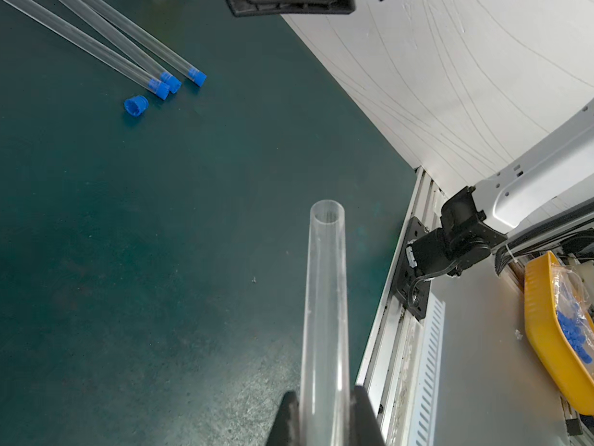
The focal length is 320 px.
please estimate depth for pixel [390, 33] Around 65.9 cm
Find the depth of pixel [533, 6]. Around 54.8 cm
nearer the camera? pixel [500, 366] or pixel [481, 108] Pixel [500, 366]
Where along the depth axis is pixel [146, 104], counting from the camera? Around 35.9 cm
